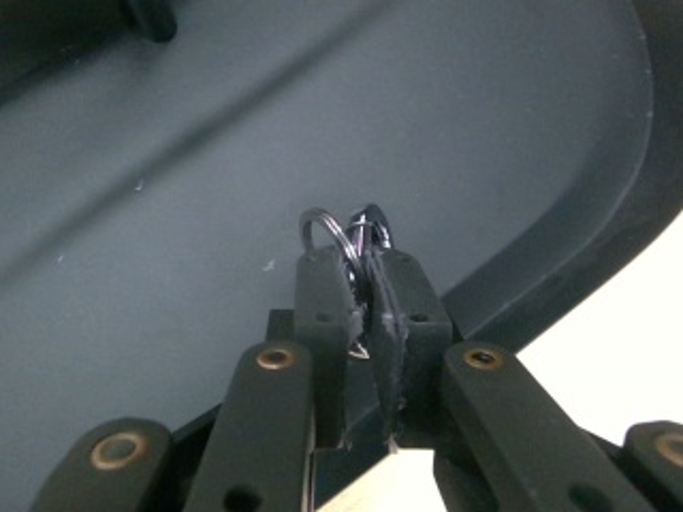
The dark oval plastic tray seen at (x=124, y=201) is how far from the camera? About 5.5in.
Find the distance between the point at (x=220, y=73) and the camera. It's roughly 5.8in from the lens.
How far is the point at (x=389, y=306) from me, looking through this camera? Depth: 3.5in.
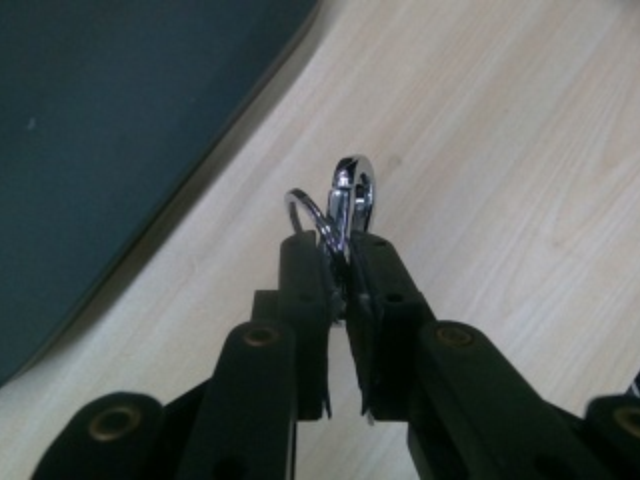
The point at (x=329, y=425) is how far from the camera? About 7.2in.
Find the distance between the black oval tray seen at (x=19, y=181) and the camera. It's roughly 6.0in from the lens.
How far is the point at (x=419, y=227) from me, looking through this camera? Depth: 7.4in.
